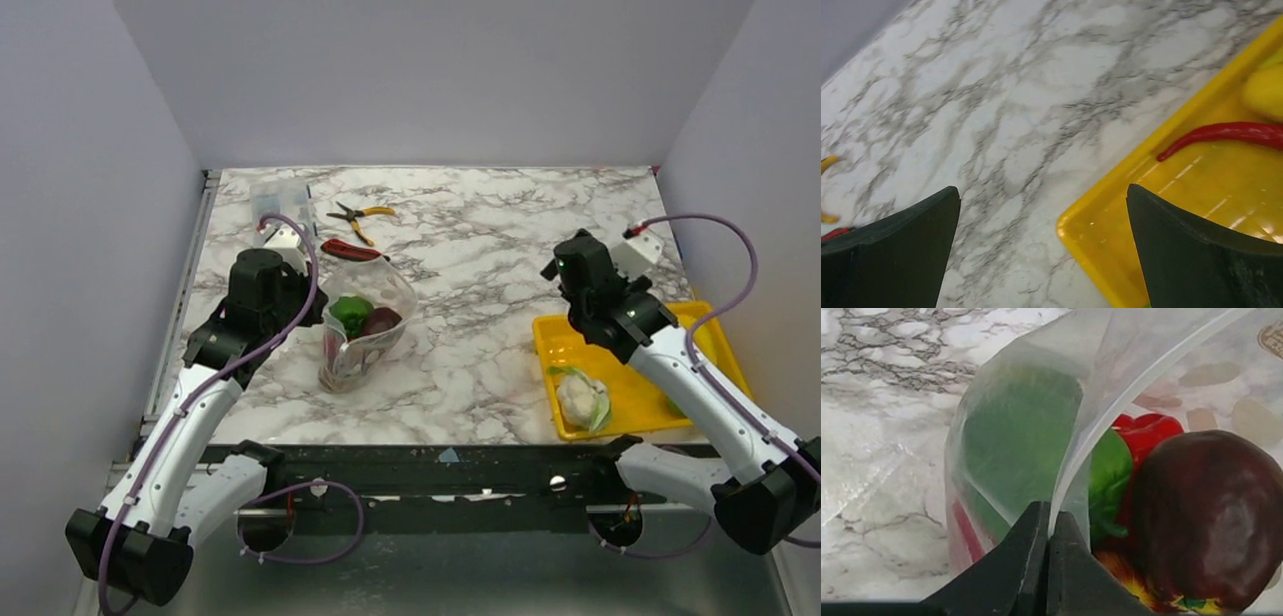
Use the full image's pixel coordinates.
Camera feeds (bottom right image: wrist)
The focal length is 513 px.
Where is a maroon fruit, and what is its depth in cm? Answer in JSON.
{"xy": [1213, 516], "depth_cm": 21.3}
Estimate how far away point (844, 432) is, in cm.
33.0
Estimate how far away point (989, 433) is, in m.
0.232
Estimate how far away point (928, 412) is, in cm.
34.4
